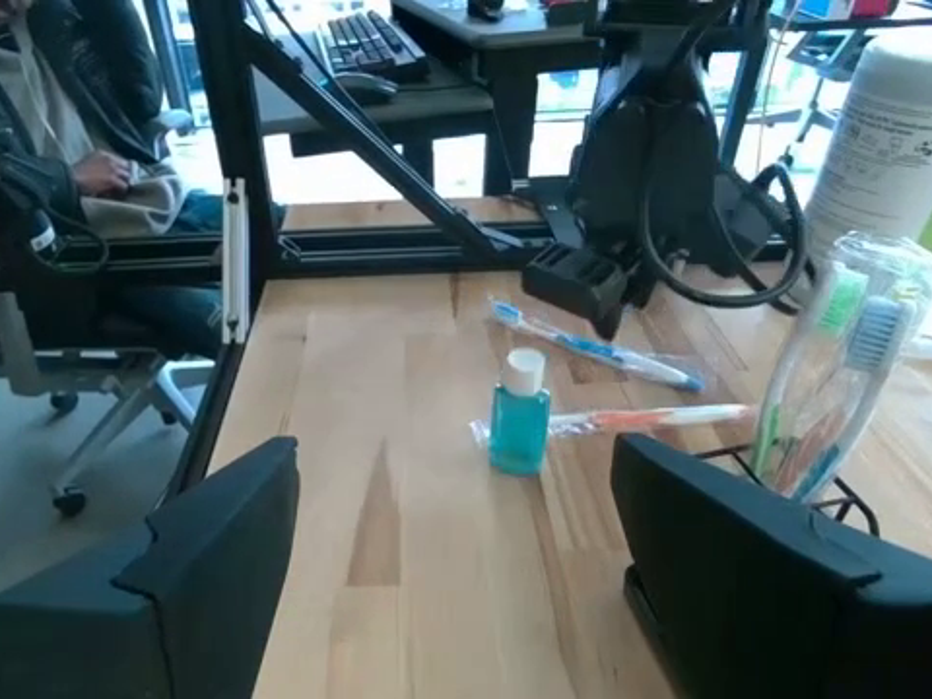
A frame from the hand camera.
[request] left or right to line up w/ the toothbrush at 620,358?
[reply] right
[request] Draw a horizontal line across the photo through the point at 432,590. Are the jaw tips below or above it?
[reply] Above
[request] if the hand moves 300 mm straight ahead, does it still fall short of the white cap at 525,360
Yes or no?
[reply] No
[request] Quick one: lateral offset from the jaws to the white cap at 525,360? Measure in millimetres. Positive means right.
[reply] 60
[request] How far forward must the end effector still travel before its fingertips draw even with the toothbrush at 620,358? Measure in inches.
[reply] 15.0
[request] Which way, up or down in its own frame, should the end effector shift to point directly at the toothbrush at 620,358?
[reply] down
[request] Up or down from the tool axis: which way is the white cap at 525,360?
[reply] down
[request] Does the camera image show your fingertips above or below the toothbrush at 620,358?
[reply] Below
